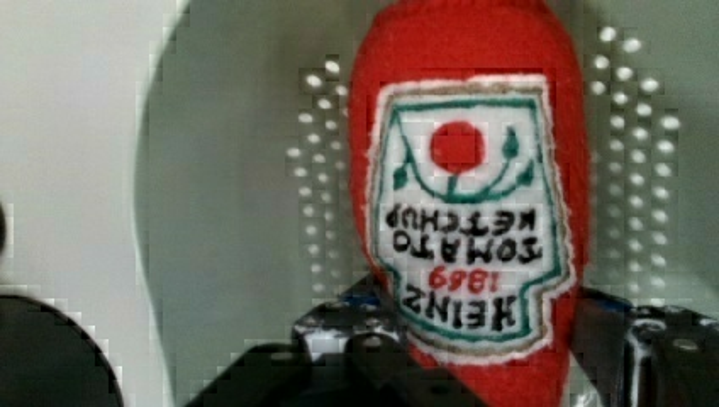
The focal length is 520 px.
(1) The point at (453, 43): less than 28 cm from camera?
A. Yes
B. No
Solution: A. Yes
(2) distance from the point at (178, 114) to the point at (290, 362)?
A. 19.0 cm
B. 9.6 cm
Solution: B. 9.6 cm
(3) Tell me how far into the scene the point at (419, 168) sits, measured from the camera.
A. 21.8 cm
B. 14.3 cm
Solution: B. 14.3 cm
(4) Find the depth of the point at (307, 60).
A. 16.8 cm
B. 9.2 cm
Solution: A. 16.8 cm
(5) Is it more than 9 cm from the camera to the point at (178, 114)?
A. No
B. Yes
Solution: B. Yes
